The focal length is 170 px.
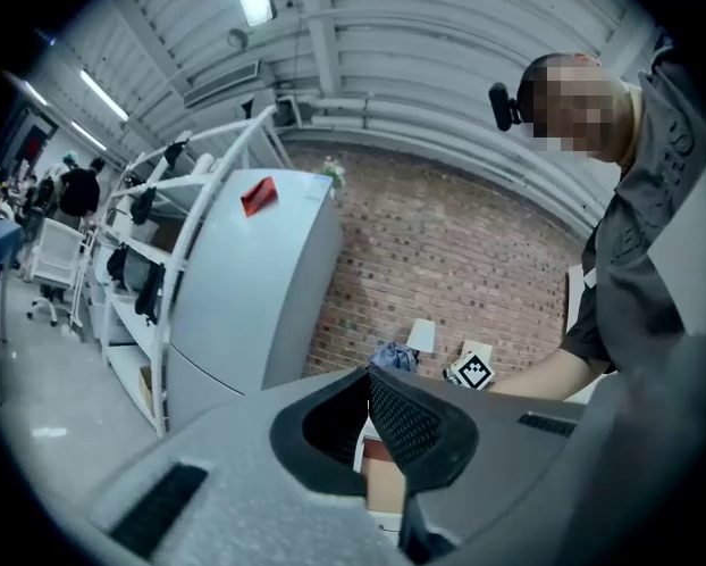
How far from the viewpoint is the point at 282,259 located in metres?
0.55

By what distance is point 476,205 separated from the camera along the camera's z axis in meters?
1.15

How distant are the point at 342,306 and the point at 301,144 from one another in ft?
5.34

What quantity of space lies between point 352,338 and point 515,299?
4.212ft

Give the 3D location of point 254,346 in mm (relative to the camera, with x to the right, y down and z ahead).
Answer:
(-324, 207, 507)

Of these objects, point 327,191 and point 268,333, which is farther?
point 327,191

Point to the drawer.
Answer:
(385,492)

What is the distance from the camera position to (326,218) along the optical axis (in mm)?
671

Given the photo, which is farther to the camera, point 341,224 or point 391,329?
point 341,224

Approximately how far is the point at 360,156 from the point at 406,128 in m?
0.46

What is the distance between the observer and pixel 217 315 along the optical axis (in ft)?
1.73

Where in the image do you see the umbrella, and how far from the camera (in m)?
(392, 357), 0.328 m

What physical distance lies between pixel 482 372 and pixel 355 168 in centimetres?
155.8

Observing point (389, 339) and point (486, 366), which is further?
point (389, 339)

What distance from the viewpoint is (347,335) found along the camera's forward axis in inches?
42.63

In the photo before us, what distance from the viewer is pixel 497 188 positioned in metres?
1.17

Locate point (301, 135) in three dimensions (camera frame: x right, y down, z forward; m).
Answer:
(-0.544, -1.498, 1.397)

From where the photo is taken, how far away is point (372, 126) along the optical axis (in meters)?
1.09

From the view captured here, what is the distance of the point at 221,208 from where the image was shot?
59.8cm
